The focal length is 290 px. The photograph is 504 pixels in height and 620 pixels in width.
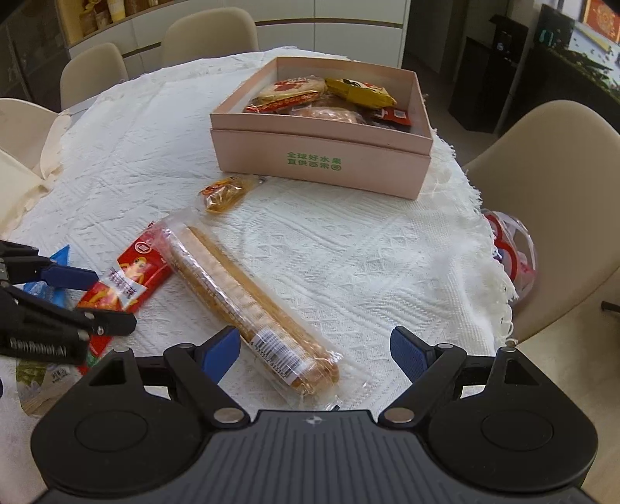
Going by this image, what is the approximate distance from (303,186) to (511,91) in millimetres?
2165

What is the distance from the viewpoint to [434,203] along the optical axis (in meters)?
0.261

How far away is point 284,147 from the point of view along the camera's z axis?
0.246 meters

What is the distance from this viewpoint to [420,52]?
248.8 cm

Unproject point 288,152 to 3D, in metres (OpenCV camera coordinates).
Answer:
(-0.025, -0.102, 0.250)

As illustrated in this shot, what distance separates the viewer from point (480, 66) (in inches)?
54.15

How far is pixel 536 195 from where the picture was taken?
43.0cm

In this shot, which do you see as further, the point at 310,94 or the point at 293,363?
the point at 310,94

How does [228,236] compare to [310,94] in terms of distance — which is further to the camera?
[310,94]

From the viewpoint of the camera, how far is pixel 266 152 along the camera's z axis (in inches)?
9.99

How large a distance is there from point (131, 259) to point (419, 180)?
265 millimetres

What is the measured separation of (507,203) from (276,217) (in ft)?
1.712

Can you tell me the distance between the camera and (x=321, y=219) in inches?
9.78

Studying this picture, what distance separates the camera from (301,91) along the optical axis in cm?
28.8

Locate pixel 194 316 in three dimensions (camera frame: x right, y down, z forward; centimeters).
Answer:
(-9.0, 3.9, 19.7)

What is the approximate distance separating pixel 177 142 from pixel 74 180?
173mm

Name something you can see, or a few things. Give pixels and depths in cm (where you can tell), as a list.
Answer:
- red-and-clear bag [512, 256]
- small orange candy packet [223, 194]: 24.5 cm
- greenish packet [39, 384]
- pink box [322, 155]: 24.6 cm
- long clear-wrapped biscuit pack [252, 306]

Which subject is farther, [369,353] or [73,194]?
[73,194]
